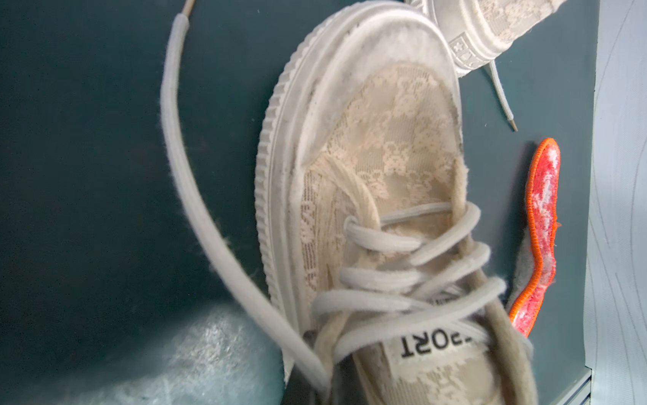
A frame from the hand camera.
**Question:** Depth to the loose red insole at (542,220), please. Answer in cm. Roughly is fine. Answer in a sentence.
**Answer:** In this image, the depth of the loose red insole at (542,220) is roughly 29 centimeters.

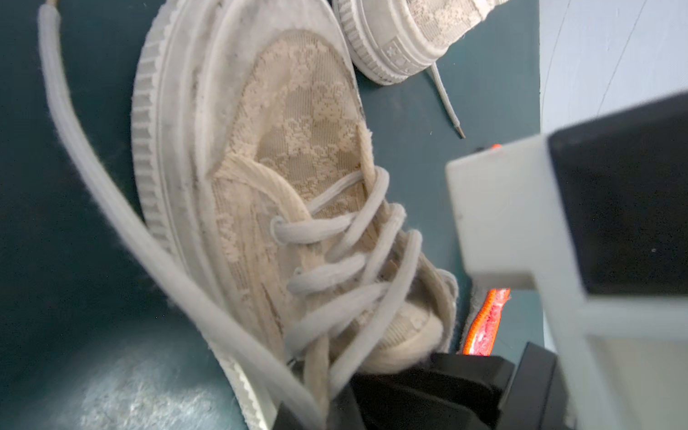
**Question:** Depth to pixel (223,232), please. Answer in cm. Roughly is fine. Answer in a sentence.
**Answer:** In this image, the depth of pixel (223,232) is roughly 10 centimeters.

